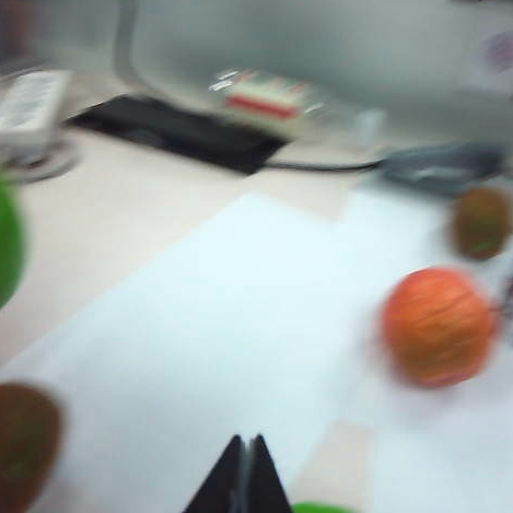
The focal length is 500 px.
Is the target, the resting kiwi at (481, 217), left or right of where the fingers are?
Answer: Right.
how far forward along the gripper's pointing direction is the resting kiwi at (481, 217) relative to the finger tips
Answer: Approximately 0.316 m.
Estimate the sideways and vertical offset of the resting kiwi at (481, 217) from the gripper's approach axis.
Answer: 0.163 m to the right, then 0.117 m down.
